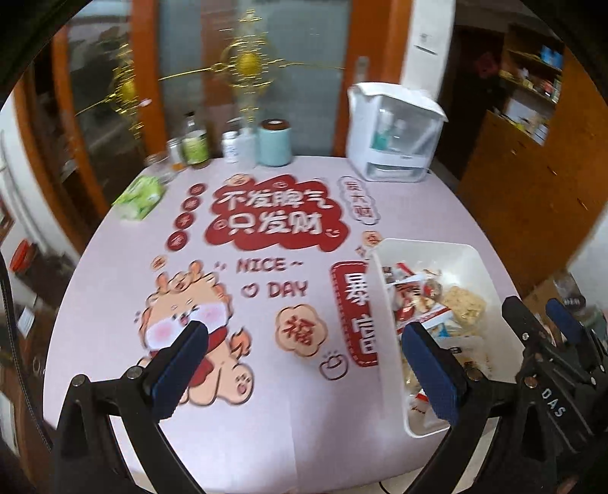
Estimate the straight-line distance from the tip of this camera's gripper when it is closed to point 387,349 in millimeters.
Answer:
228

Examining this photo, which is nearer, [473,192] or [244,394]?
[244,394]

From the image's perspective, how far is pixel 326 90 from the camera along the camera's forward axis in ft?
2.06

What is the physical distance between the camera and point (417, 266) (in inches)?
17.53

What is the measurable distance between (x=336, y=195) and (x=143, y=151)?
777 millimetres

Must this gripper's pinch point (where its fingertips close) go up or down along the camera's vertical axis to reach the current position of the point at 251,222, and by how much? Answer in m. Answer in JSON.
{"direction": "up", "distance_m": 0.118}

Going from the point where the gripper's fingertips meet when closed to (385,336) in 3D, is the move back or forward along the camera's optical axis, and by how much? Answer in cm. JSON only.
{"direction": "forward", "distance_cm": 18.4}

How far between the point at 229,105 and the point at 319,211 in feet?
1.60

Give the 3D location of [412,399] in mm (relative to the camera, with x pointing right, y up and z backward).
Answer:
(175, -225, -292)

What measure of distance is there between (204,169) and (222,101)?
0.796 ft

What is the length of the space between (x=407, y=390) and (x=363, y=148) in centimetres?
61.6

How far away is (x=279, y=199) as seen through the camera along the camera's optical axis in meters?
0.59

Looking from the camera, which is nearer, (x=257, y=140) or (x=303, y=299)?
(x=303, y=299)

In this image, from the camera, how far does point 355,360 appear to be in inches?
13.45

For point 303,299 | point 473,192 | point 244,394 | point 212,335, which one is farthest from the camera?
point 473,192

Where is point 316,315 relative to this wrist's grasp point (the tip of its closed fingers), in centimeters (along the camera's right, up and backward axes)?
(2.5, -6.4, -25.9)

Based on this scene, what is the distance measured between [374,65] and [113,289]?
0.95 meters

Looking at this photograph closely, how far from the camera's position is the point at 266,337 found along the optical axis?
359 mm

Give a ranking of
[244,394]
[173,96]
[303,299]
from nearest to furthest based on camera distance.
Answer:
[244,394]
[303,299]
[173,96]

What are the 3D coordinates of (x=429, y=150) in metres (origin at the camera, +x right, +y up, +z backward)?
(0.411, 0.349, -0.619)

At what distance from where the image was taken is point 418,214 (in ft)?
1.98

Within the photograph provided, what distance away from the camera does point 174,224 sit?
1.681 feet

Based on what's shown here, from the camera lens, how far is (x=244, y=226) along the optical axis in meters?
0.52

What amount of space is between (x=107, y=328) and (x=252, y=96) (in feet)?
2.48

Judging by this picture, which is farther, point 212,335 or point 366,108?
point 366,108

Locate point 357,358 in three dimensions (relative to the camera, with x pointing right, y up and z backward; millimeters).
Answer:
(88, -160, -344)

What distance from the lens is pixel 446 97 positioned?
218.4 centimetres
